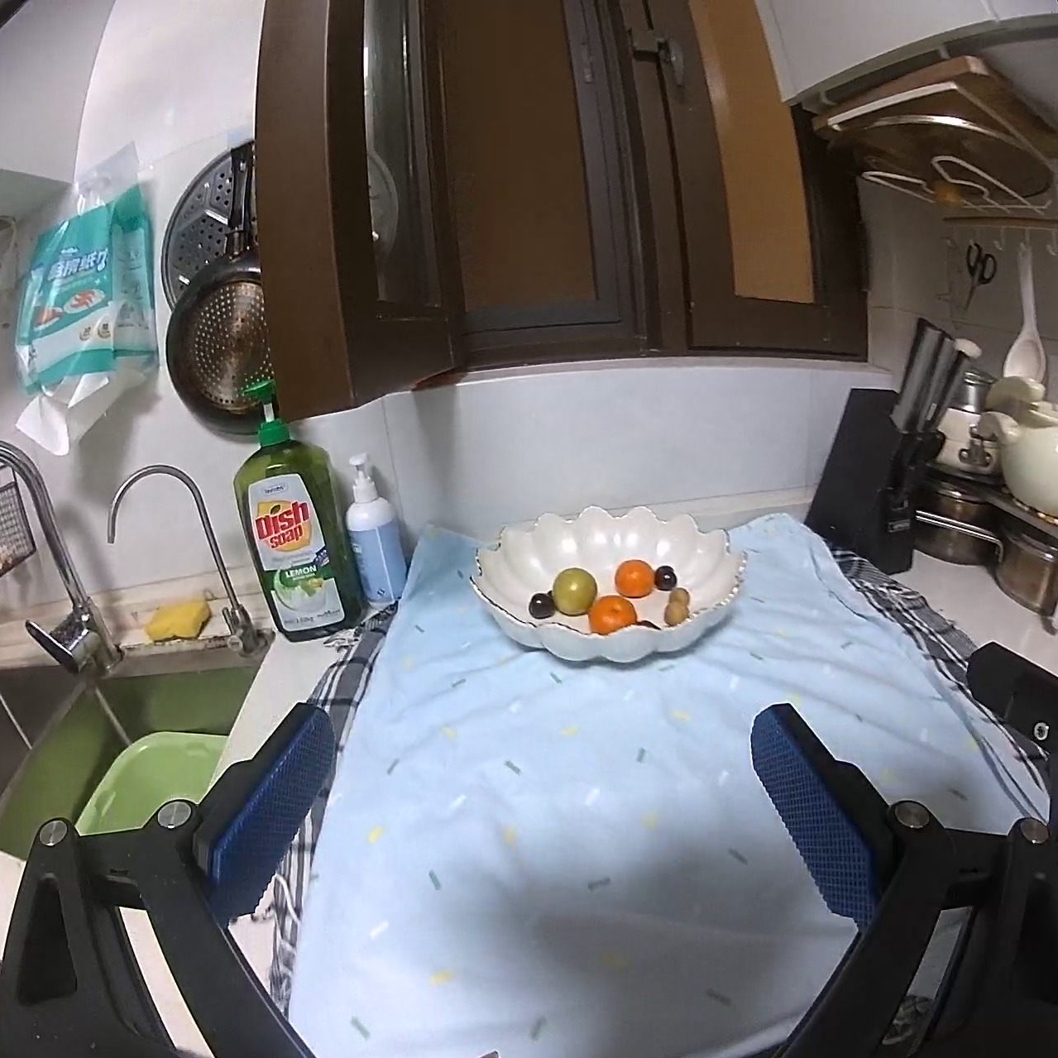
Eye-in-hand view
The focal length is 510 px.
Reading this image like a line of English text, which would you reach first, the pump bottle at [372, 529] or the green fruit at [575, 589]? the pump bottle
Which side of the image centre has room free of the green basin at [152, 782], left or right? right
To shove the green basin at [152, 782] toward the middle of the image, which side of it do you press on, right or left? left
